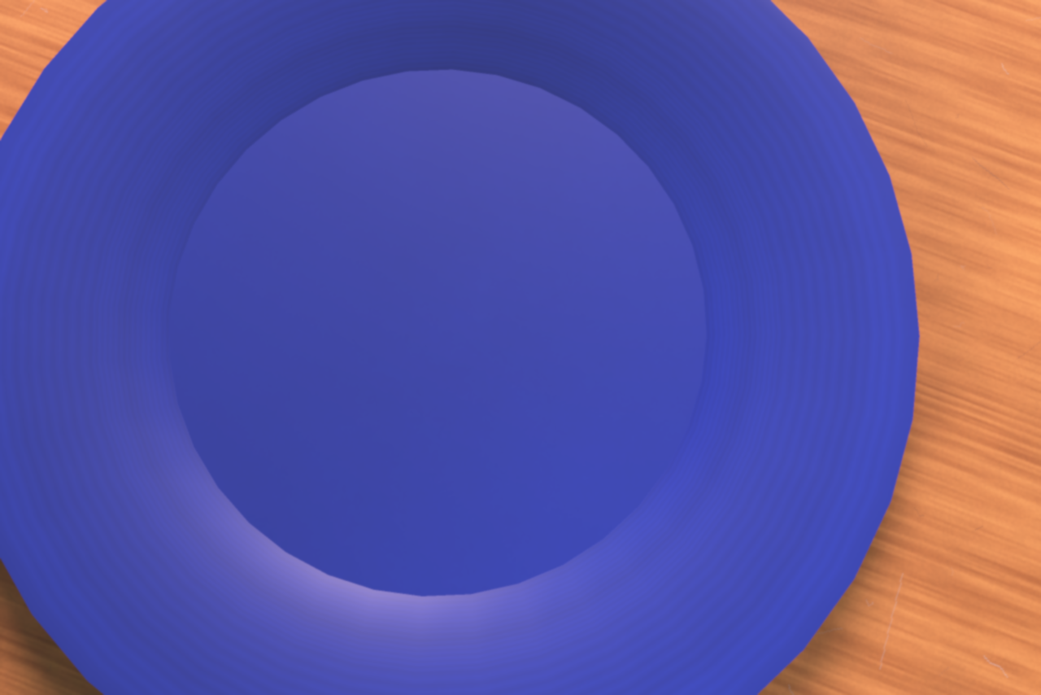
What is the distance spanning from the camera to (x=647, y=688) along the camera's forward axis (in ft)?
1.00

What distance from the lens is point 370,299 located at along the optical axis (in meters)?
0.33

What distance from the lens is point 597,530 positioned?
12.60 inches

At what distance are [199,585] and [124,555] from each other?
1.8 centimetres

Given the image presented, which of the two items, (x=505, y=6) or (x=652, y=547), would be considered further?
(x=505, y=6)

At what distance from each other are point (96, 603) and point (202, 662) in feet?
0.09

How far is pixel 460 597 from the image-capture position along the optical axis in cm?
31.7

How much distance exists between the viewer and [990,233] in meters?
0.34

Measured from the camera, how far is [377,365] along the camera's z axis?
327 mm

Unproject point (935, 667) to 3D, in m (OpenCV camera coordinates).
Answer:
(0.095, 0.073, 0.318)

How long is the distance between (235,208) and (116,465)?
0.220ft

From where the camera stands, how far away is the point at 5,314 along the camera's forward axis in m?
0.32

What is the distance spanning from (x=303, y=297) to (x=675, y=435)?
0.09m

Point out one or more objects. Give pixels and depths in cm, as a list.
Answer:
- plate (445, 347): 32.8 cm

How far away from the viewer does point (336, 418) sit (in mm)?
325

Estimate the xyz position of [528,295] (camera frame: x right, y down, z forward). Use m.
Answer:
(0.002, -0.012, 0.330)

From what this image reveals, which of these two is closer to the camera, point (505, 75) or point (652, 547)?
point (652, 547)
